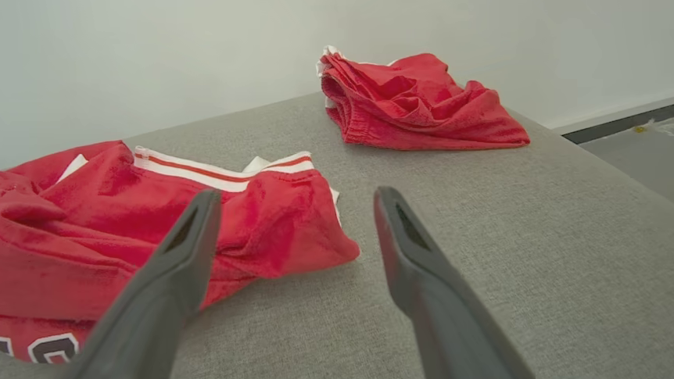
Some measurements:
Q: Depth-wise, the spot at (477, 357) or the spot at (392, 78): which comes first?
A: Looks like the spot at (477, 357).
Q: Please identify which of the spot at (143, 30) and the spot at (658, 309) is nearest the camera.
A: The closer one is the spot at (658, 309).
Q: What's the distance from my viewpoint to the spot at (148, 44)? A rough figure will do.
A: Somewhere near 58 centimetres.
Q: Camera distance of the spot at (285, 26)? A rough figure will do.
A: The depth is 63 centimetres.
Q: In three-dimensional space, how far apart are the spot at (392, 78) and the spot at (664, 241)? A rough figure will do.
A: ~22 centimetres
